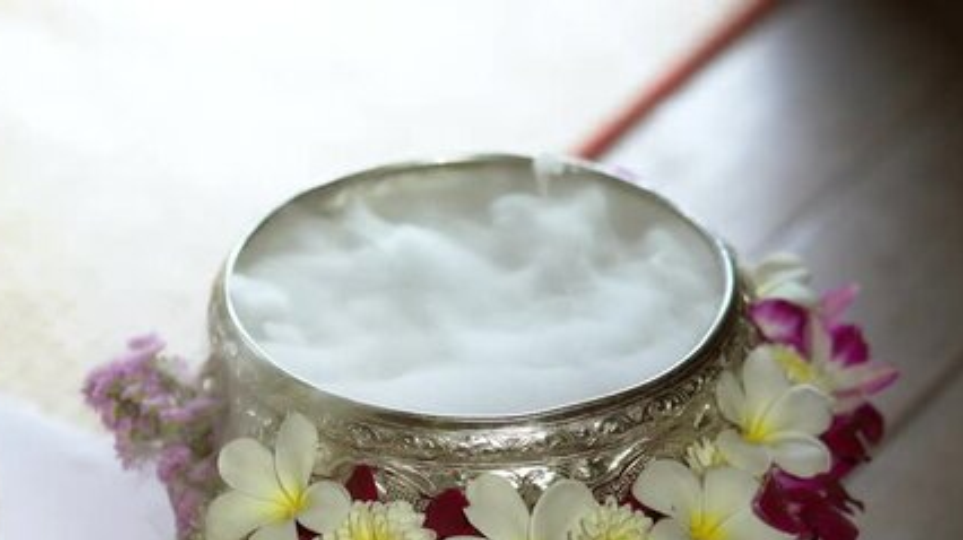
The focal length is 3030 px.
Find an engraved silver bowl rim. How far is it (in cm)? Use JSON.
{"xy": [482, 421], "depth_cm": 131.3}
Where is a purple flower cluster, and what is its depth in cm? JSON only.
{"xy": [159, 421], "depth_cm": 141.6}
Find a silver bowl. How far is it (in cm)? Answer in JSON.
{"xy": [480, 439], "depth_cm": 131.4}
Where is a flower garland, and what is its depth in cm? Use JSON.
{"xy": [570, 536], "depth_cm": 129.7}
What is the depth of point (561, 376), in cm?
135.3
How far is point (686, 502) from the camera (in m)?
1.31
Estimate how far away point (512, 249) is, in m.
1.43
